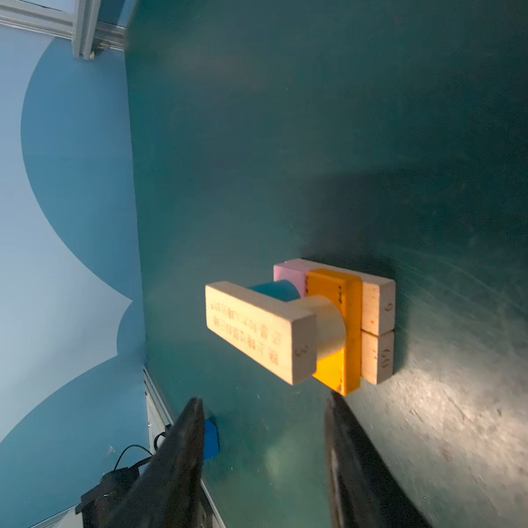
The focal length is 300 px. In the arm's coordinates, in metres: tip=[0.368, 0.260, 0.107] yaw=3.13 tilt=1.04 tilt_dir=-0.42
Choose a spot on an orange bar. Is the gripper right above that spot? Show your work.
Orange bar: at (352, 339)
Going straight down, the gripper lands at: (416, 337)
Error right in the image ≈ -0.021 m
Error up in the image ≈ -0.003 m
Image right, in the arm's axes = (cos(yaw), sin(yaw)) = (cos(3.13), sin(3.13)) = (-1.000, 0.012)
Image up, in the arm's axes = (-sin(yaw), cos(yaw)) = (-0.012, -1.000)
Move = error right × image right + error up × image up = -0.021 × (-1.000, 0.012) + (-0.003) × (-0.012, -1.000) = (0.021, 0.003) m
Goal = tip + move = (0.368, 0.260) + (0.021, 0.003) = (0.389, 0.263) m
Length of the move = √(0.021² + 0.003²) = 0.021 m
Lined up (within 0.02 m)? 0.021 ≥ 0.02, so no
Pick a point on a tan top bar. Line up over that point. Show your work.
Tan top bar: at (256, 329)
Going straight down, the gripper lands at: (416, 337)
Error right in the image ≈ -0.031 m
Error up in the image ≈ 0.011 m
Image right, in the arm's axes = (cos(yaw), sin(yaw)) = (cos(3.13), sin(3.13)) = (-1.000, 0.012)
Image up, in the arm's axes = (-sin(yaw), cos(yaw)) = (-0.012, -1.000)
Move = error right × image right + error up × image up = -0.031 × (-1.000, 0.012) + 0.011 × (-0.012, -1.000) = (0.031, -0.011) m
Goal = tip + move = (0.368, 0.260) + (0.031, -0.011) = (0.399, 0.249) m
Length of the move = √(0.031² + (-0.011)²) = 0.033 m
Already lined up (within 0.02 m)? 0.033 ≥ 0.02, so no
